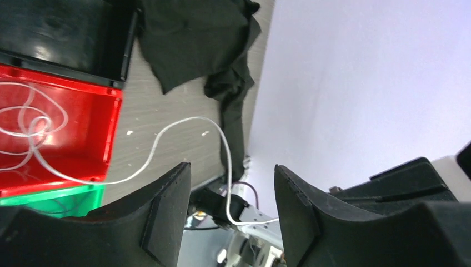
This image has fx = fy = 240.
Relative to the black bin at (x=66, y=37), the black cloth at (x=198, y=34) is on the right in the image.
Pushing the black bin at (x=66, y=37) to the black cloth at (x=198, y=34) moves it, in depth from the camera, farther
